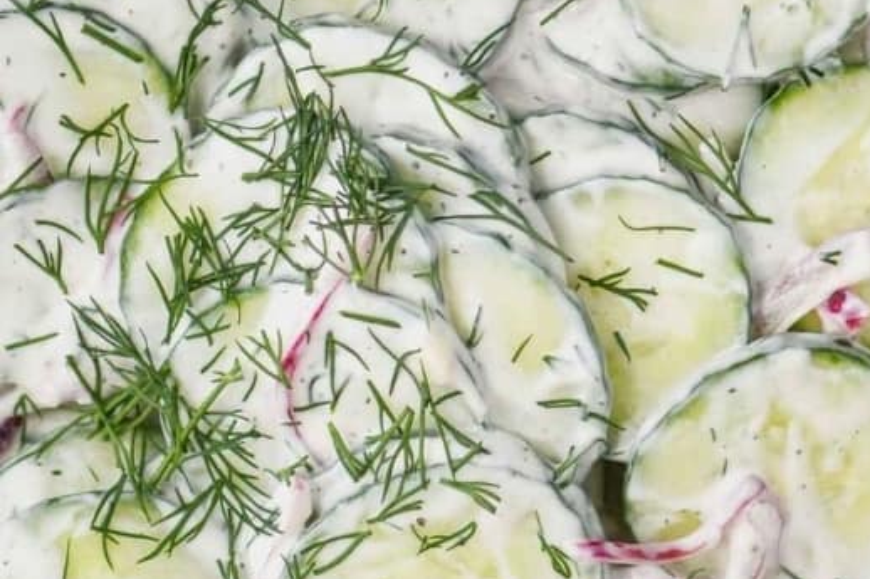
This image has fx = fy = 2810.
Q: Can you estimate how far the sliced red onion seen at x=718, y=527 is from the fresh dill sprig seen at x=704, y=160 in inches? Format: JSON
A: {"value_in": 2.0}
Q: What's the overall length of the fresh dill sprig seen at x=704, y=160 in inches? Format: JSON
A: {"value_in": 1.0}
